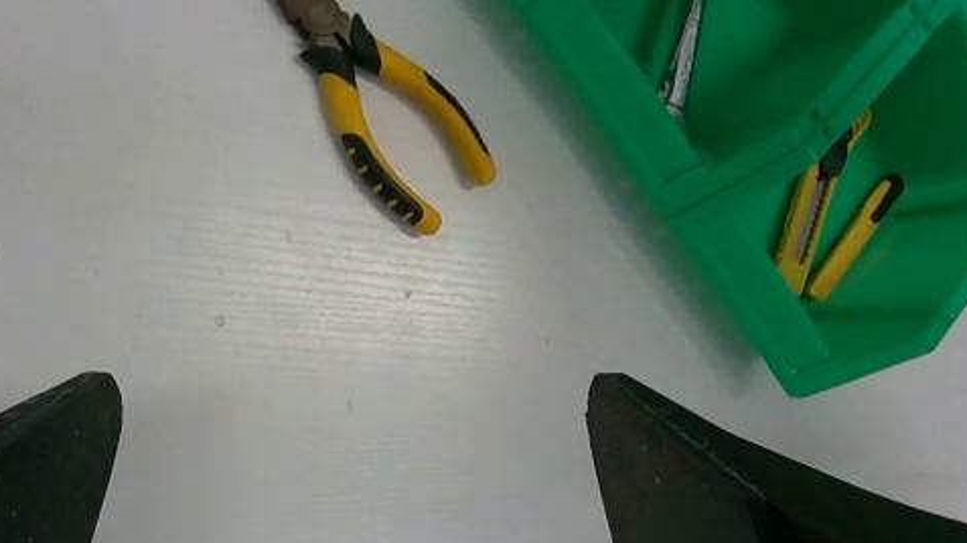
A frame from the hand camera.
Prompt: Which direction, right or left, would the yellow-handled pliers near (343, 106) need to go to end up on the other side of the yellow utility knife near (807, 221) as seen by the camera?
Response: right

Prompt: If the image were flipped only top to bottom, which side of the yellow-handled pliers near (343, 106) would the yellow utility knife near (807, 221) be on, left or right?
Response: right

